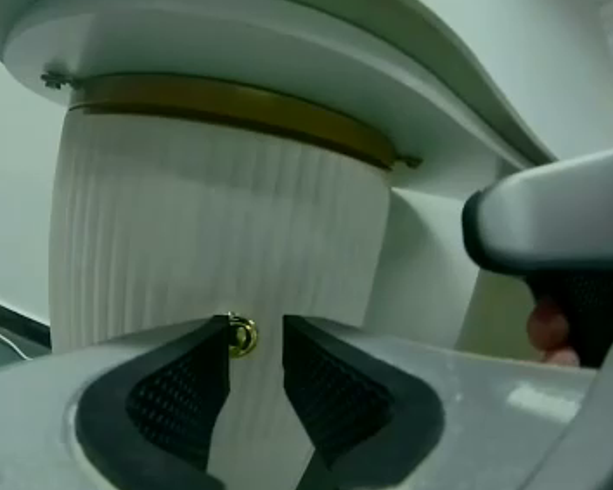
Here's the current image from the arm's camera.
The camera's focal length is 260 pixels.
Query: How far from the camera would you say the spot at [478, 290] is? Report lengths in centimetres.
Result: ~58.2 cm
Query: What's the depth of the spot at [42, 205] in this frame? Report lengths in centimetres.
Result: ~54.9 cm
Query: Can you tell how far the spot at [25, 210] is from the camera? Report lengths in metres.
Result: ~0.536 m
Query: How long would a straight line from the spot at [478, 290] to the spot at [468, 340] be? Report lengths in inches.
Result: ~4.8 in
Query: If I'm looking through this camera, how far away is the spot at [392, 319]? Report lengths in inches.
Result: ~33.9 in
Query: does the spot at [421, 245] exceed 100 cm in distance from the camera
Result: no
